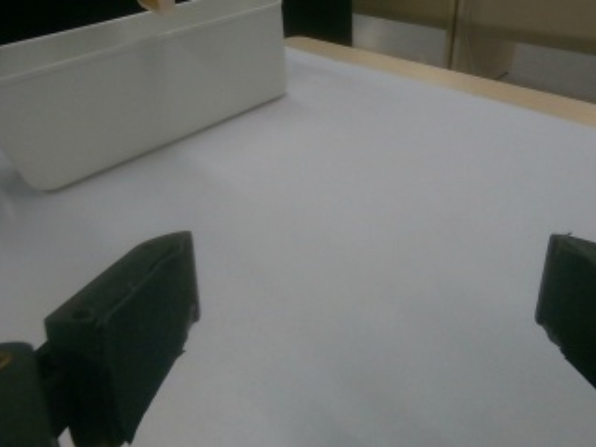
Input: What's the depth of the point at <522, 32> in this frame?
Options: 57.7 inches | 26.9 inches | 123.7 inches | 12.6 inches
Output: 57.7 inches
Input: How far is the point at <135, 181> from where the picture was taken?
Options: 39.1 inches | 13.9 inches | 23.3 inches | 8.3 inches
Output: 13.9 inches
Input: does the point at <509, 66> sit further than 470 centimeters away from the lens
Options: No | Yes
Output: No
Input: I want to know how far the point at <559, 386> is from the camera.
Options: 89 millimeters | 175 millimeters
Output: 175 millimeters
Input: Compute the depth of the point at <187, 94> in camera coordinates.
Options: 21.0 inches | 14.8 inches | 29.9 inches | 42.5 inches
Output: 14.8 inches
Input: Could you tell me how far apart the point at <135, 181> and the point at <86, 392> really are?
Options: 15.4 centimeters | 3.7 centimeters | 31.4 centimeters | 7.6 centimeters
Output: 31.4 centimeters
